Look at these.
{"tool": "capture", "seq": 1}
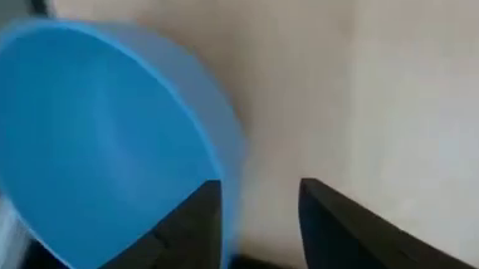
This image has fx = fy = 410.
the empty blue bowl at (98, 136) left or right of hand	left
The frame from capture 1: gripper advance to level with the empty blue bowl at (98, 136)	156mm
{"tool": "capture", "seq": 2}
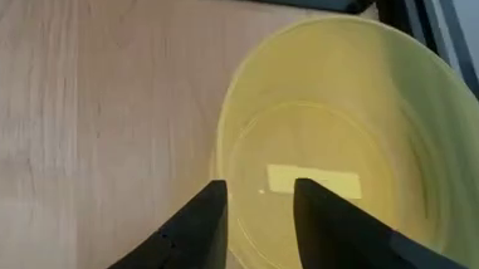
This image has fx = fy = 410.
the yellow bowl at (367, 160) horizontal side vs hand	right
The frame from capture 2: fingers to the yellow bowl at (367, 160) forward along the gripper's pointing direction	70mm
